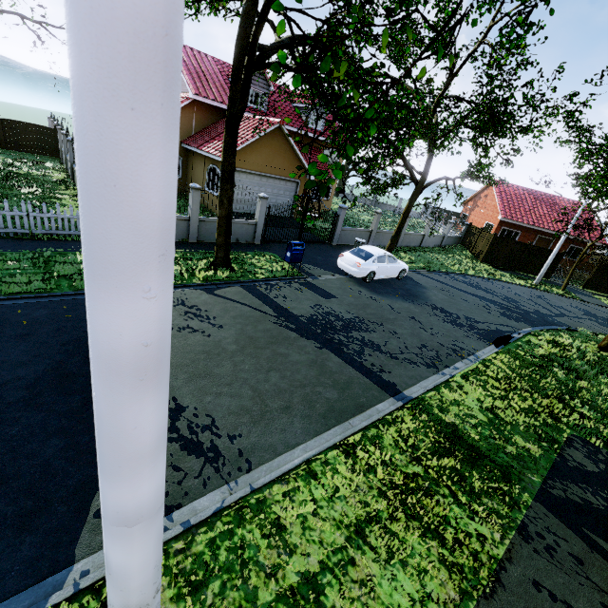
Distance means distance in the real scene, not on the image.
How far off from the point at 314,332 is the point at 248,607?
6.60m

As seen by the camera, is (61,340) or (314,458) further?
(61,340)

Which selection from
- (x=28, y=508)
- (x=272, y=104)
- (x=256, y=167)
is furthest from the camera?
(x=272, y=104)

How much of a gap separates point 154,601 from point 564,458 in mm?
8661

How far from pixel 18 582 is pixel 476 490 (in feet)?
21.8

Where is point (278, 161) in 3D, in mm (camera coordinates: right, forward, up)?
(-1603, 19359, 9105)

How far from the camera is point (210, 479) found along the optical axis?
186 inches

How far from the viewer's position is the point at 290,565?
388 cm

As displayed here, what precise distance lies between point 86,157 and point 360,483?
5.86 metres

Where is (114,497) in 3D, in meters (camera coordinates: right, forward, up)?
(-0.74, 1.19, -0.75)

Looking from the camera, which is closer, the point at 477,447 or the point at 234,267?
the point at 477,447

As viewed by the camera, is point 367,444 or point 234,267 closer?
point 367,444

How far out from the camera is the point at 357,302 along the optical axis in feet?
40.6

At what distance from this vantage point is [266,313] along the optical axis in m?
9.78

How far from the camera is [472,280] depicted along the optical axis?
803 inches

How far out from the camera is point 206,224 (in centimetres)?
1398

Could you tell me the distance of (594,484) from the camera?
6336 millimetres

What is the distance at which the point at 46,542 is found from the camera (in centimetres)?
362

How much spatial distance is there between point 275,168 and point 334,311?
12.5 metres

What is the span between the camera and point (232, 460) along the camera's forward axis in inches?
201

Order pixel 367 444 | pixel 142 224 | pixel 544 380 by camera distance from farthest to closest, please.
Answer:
pixel 544 380
pixel 367 444
pixel 142 224

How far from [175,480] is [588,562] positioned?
6598mm

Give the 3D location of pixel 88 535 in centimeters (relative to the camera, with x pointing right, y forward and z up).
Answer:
(-268, 378, -288)
